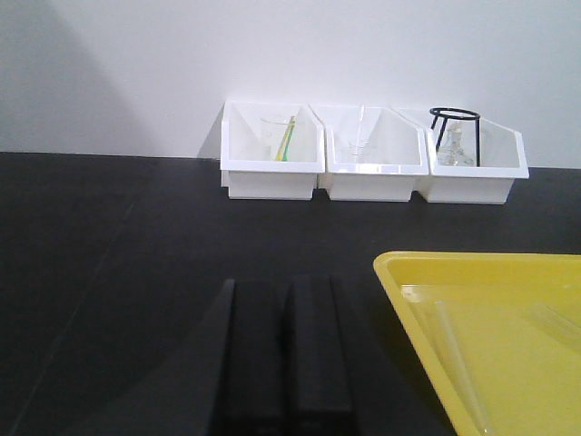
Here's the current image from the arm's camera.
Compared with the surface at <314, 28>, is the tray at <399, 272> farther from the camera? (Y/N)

N

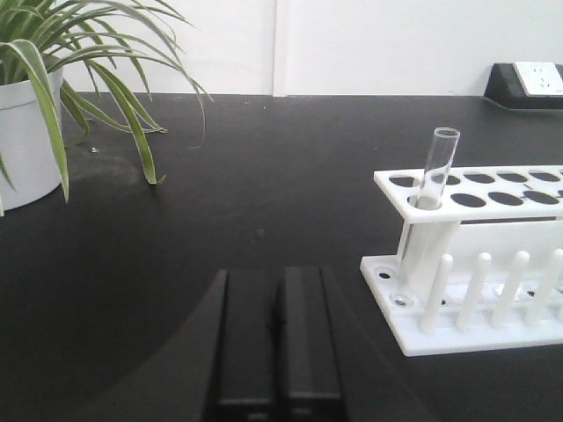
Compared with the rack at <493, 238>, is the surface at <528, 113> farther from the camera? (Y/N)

Y

